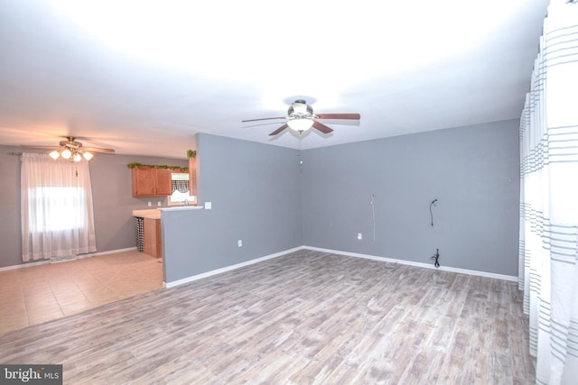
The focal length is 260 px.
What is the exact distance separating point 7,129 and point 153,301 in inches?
138

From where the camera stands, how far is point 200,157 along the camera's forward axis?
451 centimetres

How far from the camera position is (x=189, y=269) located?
4.36 m

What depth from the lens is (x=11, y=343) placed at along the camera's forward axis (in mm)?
2635

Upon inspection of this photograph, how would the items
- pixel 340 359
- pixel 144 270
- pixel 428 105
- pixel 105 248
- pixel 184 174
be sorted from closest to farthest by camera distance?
pixel 340 359
pixel 428 105
pixel 144 270
pixel 105 248
pixel 184 174

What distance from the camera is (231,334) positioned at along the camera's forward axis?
2730 mm

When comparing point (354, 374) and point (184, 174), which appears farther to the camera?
point (184, 174)

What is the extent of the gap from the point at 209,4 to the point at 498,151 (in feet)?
15.3

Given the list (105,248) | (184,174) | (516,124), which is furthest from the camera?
(184,174)

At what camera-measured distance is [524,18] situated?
1619mm

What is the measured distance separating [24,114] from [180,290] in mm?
3053

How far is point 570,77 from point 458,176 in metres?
3.67

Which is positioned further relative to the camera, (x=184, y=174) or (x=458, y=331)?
(x=184, y=174)

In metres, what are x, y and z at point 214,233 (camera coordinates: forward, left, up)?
(4.73, 1.35, -0.74)

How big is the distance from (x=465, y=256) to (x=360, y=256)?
74.2 inches

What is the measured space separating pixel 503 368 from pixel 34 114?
562 cm

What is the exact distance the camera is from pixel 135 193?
6980 mm

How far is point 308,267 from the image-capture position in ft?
16.4

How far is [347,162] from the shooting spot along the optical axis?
19.0 feet

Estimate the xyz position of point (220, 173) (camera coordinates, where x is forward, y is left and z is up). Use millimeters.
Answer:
(4816, 1257, 350)

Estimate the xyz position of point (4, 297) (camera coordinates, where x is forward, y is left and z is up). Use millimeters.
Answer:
(3889, 4241, -1559)

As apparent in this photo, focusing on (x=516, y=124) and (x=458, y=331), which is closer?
(x=458, y=331)

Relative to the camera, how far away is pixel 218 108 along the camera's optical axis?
10.6 ft
